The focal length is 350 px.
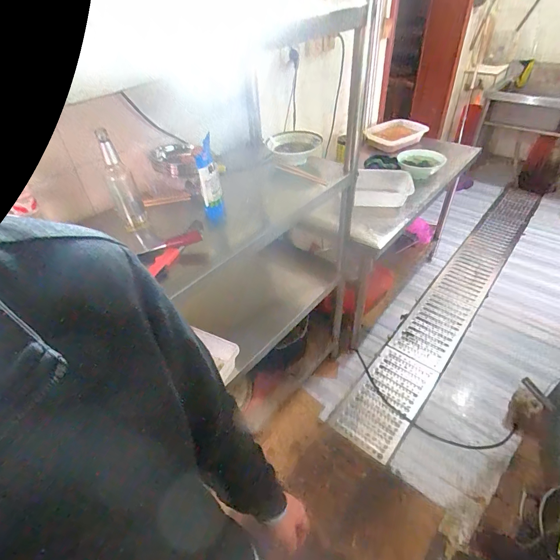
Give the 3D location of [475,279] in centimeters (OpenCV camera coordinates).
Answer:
(132.8, -0.1, 240.2)

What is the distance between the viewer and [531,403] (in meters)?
1.586

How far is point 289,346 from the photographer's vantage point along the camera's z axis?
158.0 centimetres

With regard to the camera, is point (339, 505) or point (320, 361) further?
point (320, 361)

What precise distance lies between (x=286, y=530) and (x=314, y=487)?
957mm

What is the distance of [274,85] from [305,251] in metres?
0.695

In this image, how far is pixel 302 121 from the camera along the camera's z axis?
1.003 m

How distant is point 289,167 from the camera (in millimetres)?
1216

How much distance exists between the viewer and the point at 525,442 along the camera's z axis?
147.4 cm

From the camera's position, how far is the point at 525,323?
2058 millimetres

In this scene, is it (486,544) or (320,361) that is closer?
(486,544)

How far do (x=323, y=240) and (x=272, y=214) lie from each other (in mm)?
275

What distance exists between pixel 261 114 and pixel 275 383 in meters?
1.089

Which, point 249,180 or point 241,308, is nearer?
point 249,180

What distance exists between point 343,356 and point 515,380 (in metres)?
0.838

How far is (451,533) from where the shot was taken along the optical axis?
1.248m

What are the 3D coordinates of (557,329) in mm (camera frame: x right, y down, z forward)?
(1583, 280, 2019)

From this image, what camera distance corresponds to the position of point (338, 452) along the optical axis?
154.7 centimetres

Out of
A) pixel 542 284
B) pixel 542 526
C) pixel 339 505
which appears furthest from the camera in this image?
pixel 542 284

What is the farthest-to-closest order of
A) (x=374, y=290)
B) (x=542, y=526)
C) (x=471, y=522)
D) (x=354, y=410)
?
1. (x=374, y=290)
2. (x=354, y=410)
3. (x=471, y=522)
4. (x=542, y=526)

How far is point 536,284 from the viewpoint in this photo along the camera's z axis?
2.324 meters

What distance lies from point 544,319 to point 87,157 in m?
2.424

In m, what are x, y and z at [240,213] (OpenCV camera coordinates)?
(-0.163, -0.276, 1.467)
